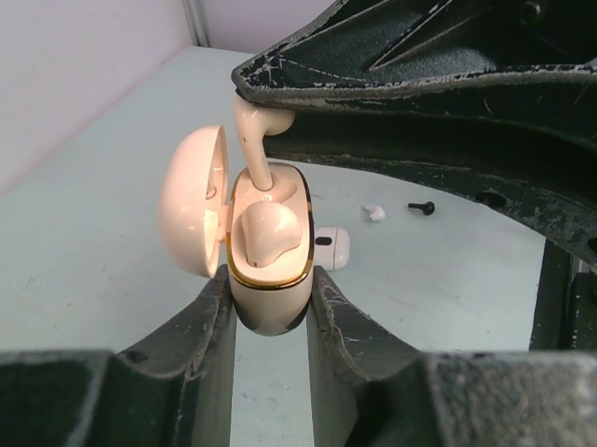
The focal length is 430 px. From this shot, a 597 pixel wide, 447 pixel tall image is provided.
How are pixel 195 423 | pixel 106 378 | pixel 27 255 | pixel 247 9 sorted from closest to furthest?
pixel 106 378 < pixel 195 423 < pixel 27 255 < pixel 247 9

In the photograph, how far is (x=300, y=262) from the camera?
0.353ft

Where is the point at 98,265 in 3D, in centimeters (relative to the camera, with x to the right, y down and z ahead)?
(-24.1, 5.0, 51.1)

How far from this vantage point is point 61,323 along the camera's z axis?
46.0cm

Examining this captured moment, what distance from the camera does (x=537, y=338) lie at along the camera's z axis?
418 millimetres

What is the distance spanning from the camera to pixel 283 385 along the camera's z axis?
39.6 centimetres

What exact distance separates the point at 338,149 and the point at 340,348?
0.069 m

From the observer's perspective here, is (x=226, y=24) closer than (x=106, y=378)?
No

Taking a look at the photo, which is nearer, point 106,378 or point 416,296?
point 106,378

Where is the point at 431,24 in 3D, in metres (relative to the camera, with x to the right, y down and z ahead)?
(0.035, -0.052, 0.113)

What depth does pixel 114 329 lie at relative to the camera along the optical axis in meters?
0.449

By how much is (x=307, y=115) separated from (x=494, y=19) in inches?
2.16

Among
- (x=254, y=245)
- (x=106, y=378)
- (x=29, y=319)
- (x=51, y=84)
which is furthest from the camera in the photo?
(x=51, y=84)

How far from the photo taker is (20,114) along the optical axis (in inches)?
24.34

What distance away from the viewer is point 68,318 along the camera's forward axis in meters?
0.463

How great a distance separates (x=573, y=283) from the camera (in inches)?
17.56

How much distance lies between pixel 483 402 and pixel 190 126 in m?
0.706

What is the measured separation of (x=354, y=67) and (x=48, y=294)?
497mm

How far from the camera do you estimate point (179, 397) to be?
0.054 m

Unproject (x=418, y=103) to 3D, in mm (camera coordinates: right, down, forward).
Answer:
(30, -30, 110)

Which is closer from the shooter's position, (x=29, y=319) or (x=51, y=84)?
(x=29, y=319)

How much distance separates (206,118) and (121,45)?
22.1cm

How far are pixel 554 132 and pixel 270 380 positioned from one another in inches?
13.75
